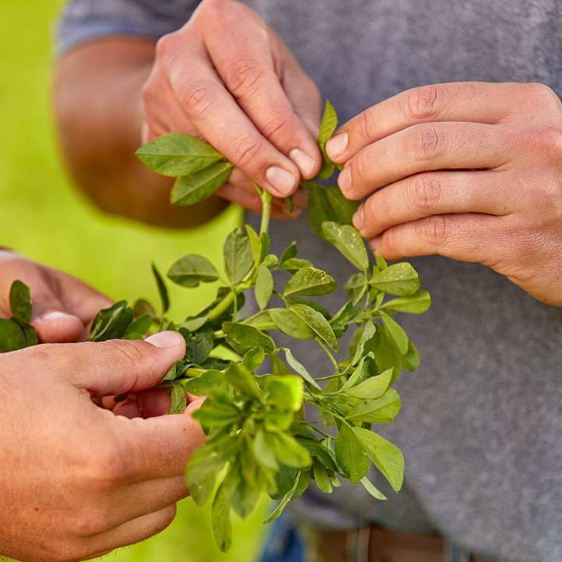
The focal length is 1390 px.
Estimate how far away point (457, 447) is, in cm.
75.8
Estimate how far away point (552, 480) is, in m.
0.733
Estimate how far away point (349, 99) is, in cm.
75.3
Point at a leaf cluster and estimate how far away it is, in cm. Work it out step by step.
Location: (247, 357)
Edges: (189, 137), (328, 492)
Apparent span = √((328 - 189)² + (492 - 137)²) = 381 px
Actual span ≈ 17.7 cm
Depth = focal length × actual span / apparent span = 1390 × 17.7 / 381 = 64.6 cm
